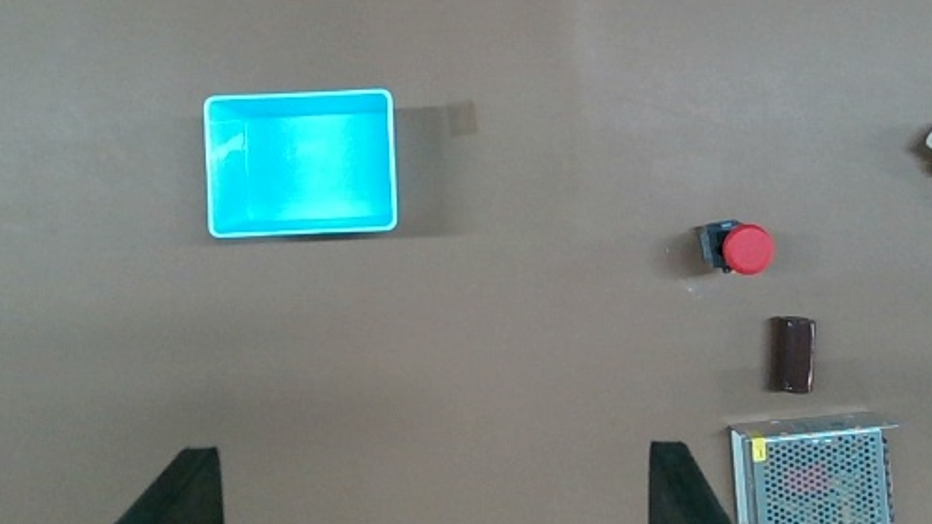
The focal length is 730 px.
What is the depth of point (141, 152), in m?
0.620
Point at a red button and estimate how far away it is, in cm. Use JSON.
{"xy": [747, 244], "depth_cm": 55.0}
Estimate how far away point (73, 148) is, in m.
0.619
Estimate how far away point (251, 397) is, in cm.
61.8
